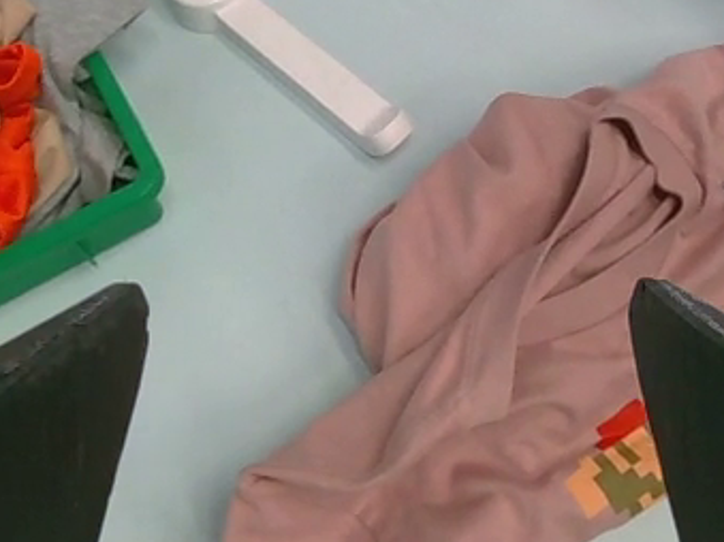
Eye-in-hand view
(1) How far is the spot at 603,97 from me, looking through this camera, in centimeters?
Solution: Around 47.1 centimetres
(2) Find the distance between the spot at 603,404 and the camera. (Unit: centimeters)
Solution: Around 42.5 centimetres
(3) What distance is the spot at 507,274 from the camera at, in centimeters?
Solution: Around 41.3 centimetres
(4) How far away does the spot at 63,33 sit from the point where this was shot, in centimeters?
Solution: Around 48.0 centimetres
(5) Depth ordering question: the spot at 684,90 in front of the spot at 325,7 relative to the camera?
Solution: Yes
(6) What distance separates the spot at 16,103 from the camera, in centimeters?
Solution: Around 47.3 centimetres
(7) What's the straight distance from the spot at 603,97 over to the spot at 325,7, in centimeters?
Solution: Around 20.7 centimetres
